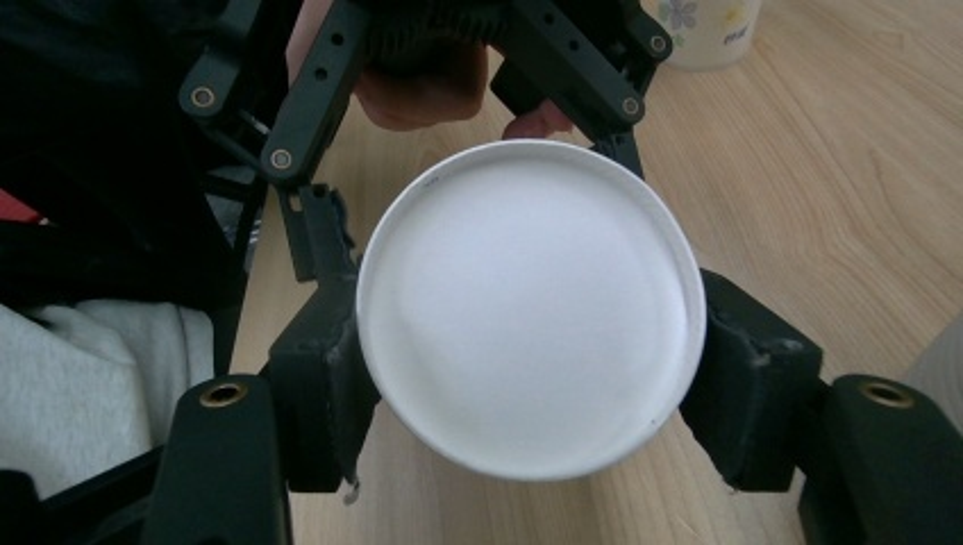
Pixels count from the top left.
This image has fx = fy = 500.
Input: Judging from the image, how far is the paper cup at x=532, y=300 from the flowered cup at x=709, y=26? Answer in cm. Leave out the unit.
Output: 28.3
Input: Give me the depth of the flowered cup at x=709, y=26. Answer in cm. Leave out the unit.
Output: 28.5
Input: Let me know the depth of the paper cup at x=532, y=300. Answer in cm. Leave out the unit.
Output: 7.9
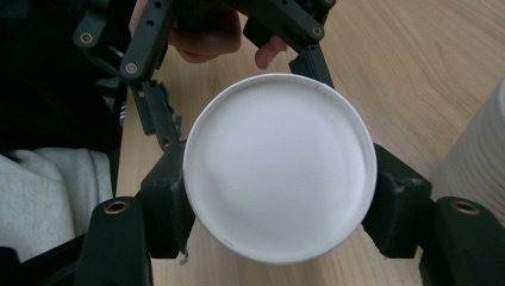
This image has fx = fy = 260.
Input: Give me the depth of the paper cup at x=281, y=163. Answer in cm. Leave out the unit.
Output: 7.8
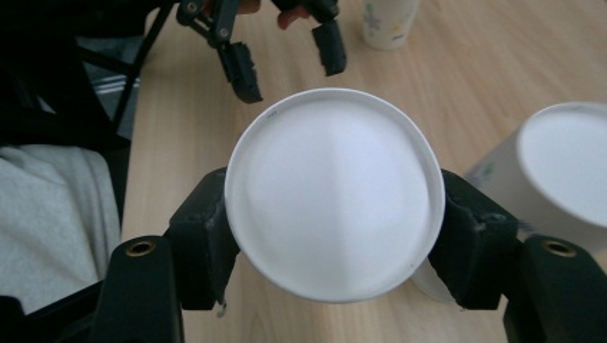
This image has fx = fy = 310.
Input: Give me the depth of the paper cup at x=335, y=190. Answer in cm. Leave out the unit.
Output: 8.1
